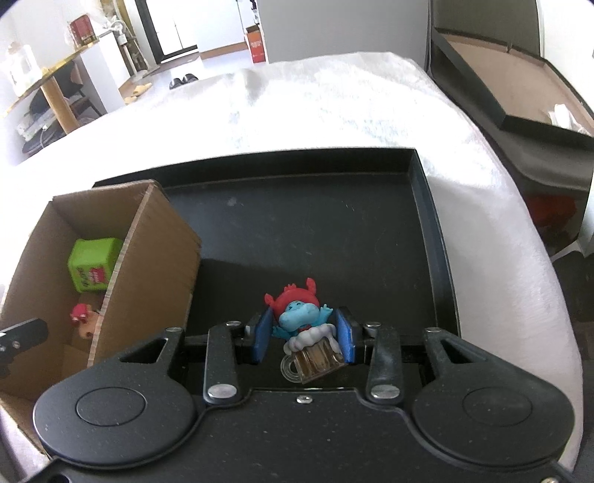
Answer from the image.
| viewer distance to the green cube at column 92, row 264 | 19.0 centimetres |
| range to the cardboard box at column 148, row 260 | 15.6 centimetres |
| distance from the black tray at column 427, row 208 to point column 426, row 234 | 2.3 centimetres |
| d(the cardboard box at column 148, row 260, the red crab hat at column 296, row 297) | 9.8 centimetres |
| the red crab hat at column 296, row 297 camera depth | 14.0 centimetres |
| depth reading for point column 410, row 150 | 25.1 centimetres |
